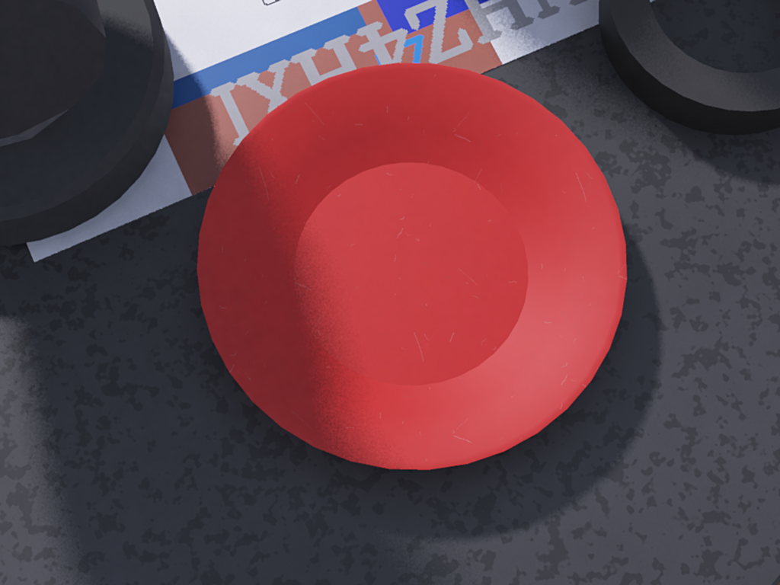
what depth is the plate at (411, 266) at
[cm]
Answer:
55.2 centimetres
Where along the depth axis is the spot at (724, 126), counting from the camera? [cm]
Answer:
56.7 centimetres
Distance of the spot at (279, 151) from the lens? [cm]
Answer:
55.2 centimetres
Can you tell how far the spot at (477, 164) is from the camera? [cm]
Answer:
56.2 centimetres
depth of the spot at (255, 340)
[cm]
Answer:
53.0 centimetres
